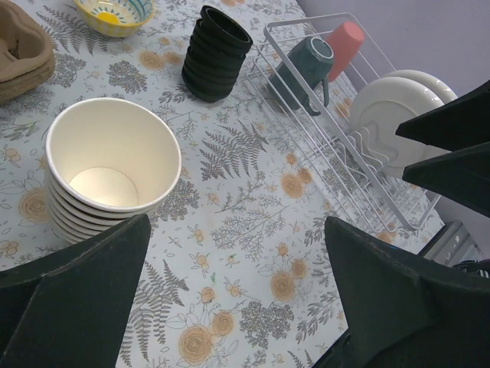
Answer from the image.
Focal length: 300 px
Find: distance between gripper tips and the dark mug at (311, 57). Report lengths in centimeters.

42.3

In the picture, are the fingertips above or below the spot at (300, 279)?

above

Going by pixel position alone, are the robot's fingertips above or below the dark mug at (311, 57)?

below

